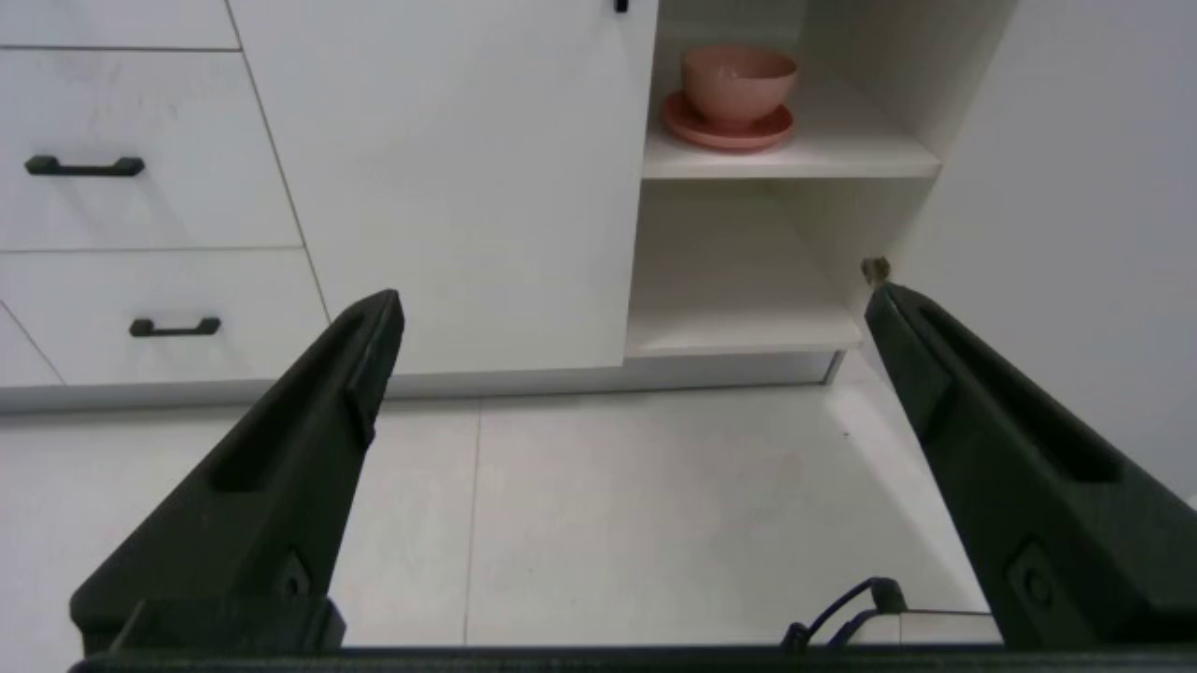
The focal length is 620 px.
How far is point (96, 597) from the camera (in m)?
0.07
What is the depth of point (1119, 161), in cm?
55.2
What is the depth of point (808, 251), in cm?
103.6
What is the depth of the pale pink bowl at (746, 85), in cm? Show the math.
Real size ≈ 12.8 cm
Edges: (683, 85), (792, 85)
Apparent size = 792 - 683 = 109 px
Distance from the camera = focal length × real size / apparent size = 620 × 12.8 / 109 = 72.8 cm
